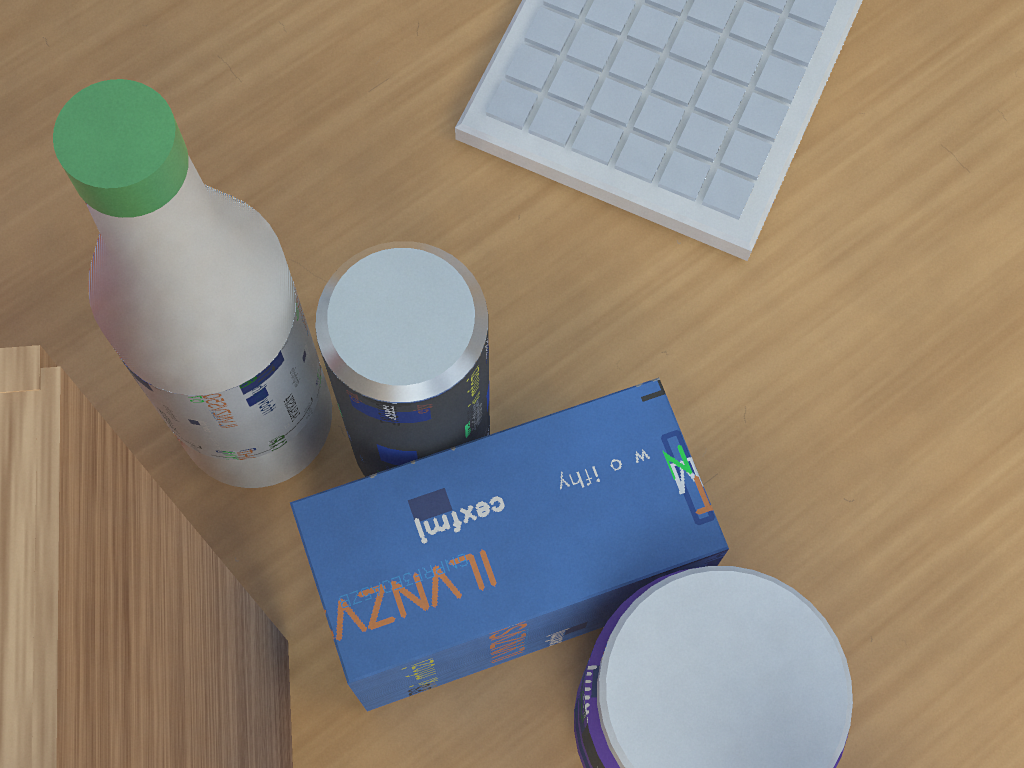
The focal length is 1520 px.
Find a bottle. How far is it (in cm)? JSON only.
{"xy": [193, 292], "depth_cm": 42.8}
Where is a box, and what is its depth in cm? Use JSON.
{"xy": [505, 542], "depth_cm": 49.8}
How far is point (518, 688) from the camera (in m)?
0.561
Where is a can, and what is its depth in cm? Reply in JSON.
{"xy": [406, 352], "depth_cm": 46.0}
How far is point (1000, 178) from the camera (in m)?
0.629
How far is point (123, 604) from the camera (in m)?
0.305
